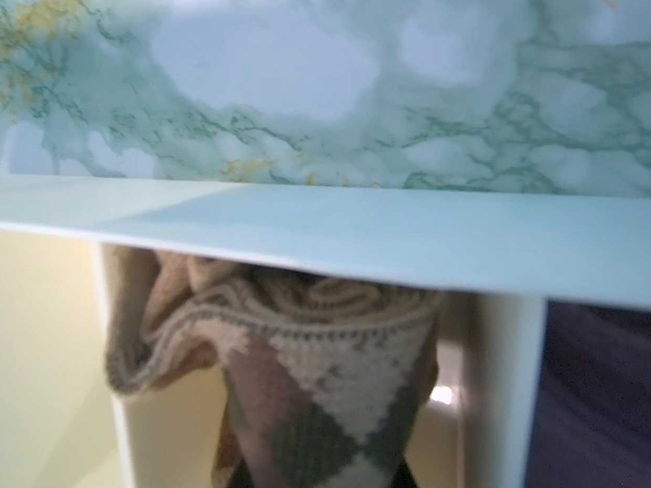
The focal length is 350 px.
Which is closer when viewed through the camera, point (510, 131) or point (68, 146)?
point (510, 131)

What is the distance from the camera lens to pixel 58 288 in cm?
12.5

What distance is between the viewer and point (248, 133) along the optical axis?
12.2 centimetres

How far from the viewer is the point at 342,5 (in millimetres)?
102

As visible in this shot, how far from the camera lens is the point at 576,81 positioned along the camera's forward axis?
9.0 centimetres

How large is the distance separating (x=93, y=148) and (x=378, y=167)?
0.406ft

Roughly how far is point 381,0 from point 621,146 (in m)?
0.07

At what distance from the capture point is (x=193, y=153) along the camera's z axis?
0.13 meters

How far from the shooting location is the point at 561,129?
0.09 metres

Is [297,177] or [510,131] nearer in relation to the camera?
[510,131]

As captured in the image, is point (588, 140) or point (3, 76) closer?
point (588, 140)

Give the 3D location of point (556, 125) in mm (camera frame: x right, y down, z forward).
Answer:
(61, -30, 94)

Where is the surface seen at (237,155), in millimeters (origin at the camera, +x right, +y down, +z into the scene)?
(-32, -31, 125)

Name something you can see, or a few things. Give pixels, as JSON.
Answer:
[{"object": "tray", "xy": [326, 236]}, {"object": "socks", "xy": [305, 383]}]

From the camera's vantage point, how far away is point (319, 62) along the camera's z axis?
10.8cm

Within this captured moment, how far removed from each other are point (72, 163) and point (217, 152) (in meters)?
0.08

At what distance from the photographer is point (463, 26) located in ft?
0.31

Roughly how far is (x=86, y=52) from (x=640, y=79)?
7.27 inches
